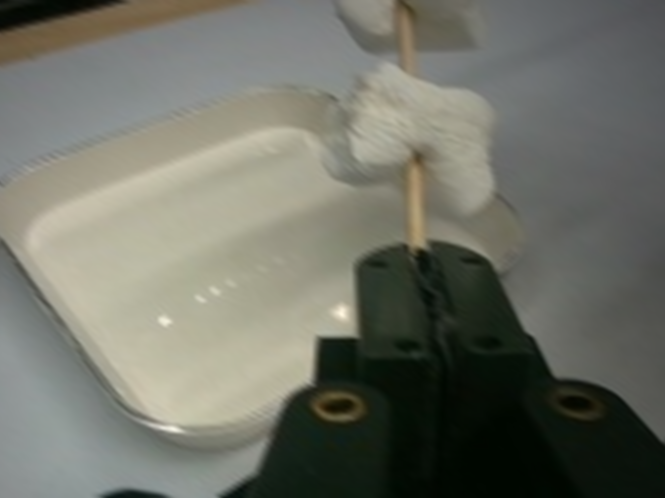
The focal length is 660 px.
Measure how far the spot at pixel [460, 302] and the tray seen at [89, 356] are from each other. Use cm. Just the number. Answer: 13.1
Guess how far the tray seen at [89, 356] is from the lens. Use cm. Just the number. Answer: 18.4
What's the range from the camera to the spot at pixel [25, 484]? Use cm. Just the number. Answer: 17.2
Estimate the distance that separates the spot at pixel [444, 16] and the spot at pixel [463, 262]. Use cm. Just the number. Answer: 5.3
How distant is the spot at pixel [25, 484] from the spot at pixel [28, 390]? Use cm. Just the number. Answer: 3.2
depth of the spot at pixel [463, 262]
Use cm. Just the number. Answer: 9.9
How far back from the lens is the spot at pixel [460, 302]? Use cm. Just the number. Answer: 8.6
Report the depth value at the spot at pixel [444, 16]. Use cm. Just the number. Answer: 12.5
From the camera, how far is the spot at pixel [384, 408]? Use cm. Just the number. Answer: 7.1
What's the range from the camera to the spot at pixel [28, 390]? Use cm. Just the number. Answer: 19.5
